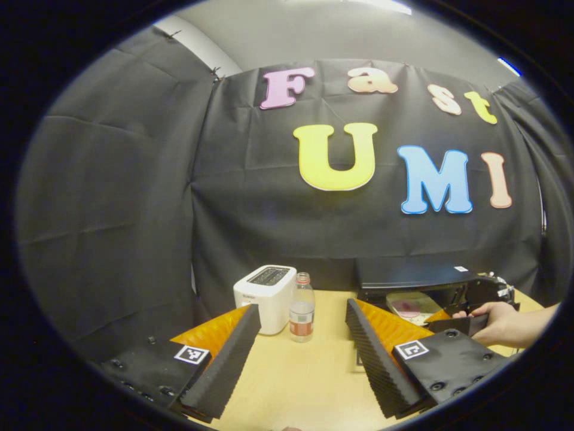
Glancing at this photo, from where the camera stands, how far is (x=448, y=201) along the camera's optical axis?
606mm

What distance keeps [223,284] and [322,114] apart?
1.040m

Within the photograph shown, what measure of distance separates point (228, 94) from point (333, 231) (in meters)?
1.109

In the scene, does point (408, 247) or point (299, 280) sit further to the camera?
point (408, 247)

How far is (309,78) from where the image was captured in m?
0.844

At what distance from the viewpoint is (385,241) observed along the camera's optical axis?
0.689 metres

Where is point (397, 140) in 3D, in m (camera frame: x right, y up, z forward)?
(0.482, 0.381, 0.683)

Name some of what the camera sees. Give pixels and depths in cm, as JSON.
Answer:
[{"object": "toaster", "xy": [266, 296], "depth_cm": 43.0}]

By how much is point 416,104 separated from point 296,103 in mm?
641

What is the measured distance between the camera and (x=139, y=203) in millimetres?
545

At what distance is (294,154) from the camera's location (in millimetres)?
788

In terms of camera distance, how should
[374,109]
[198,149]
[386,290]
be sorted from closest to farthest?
[386,290], [374,109], [198,149]

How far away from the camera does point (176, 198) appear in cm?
70.5

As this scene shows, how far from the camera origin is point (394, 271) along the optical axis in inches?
17.65

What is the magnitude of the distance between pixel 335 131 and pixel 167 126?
0.775 metres

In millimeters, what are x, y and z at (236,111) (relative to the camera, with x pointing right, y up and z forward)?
(-288, 659, 894)

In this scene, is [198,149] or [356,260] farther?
[198,149]

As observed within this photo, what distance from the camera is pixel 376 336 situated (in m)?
0.076
